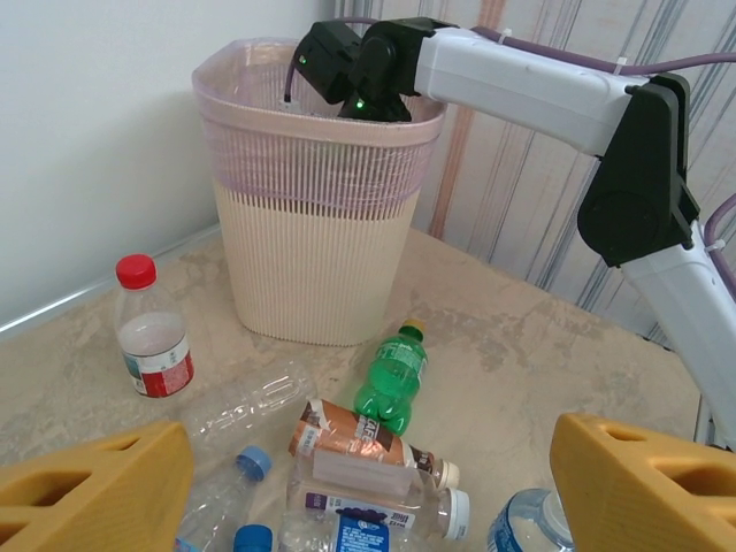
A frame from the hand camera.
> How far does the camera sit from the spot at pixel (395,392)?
The depth is 472 millimetres.
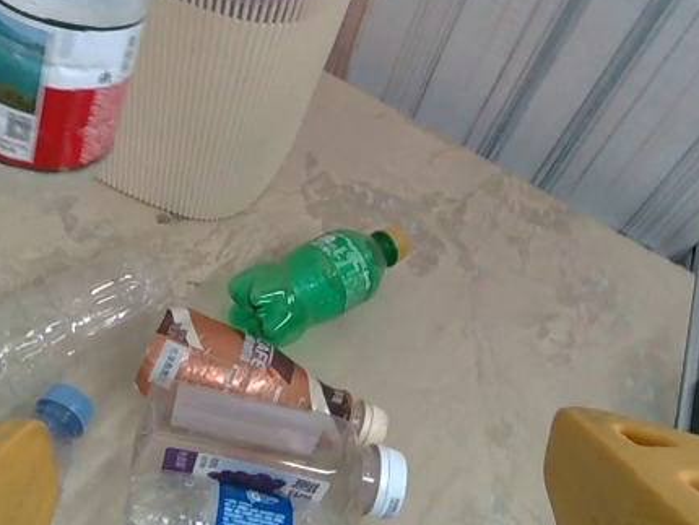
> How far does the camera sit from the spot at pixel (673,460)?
The depth is 78 millimetres.
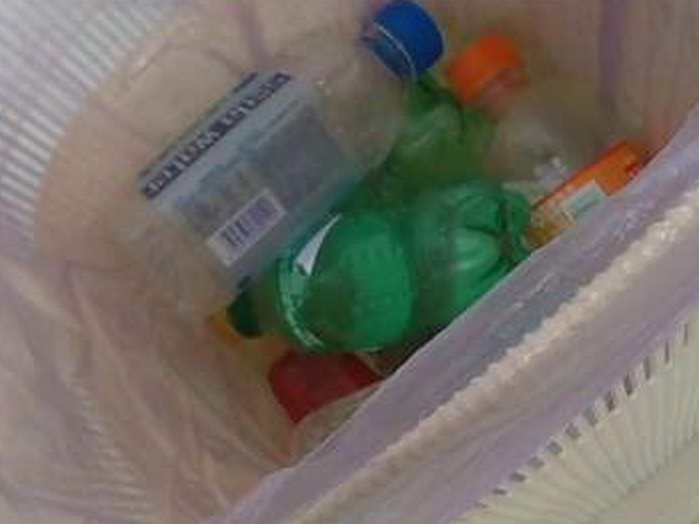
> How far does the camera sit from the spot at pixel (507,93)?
The depth is 351 millimetres.
